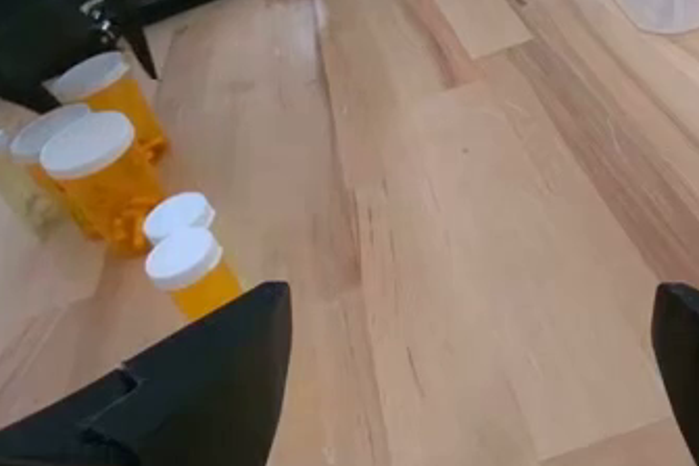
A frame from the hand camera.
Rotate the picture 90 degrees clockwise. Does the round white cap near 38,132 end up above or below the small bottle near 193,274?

Above.

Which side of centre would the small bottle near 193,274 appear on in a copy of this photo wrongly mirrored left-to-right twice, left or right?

Left.

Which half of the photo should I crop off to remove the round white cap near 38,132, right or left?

Left.

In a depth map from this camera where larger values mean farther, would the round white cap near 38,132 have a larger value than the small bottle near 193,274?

Yes.

